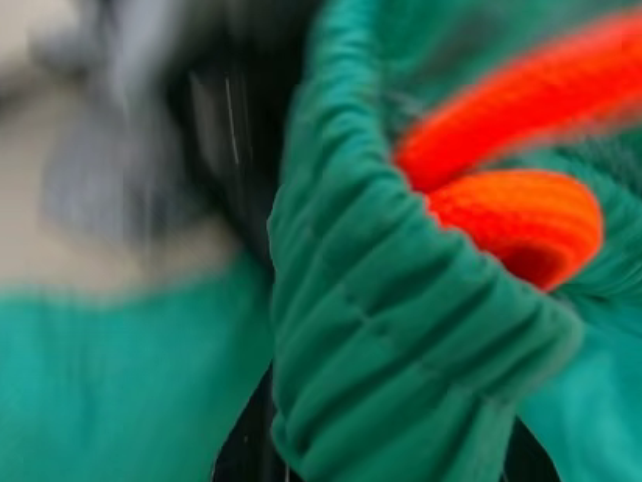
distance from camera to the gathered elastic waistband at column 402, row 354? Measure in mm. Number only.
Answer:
56
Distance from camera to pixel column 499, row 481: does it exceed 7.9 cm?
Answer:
No
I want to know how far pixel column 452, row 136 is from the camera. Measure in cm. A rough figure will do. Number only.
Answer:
6
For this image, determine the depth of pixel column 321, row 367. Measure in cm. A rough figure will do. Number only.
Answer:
6
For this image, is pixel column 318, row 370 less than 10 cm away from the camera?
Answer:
Yes
